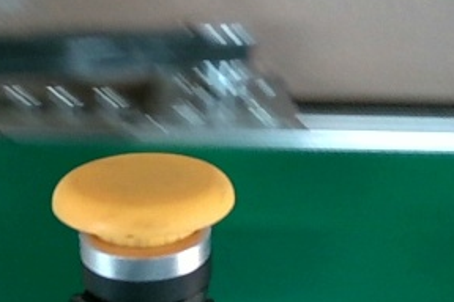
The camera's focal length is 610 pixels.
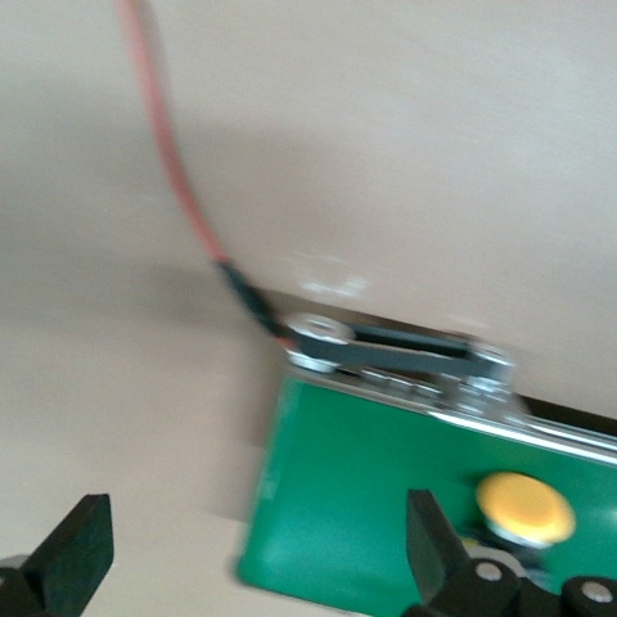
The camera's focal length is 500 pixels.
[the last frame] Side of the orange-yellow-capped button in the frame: right.
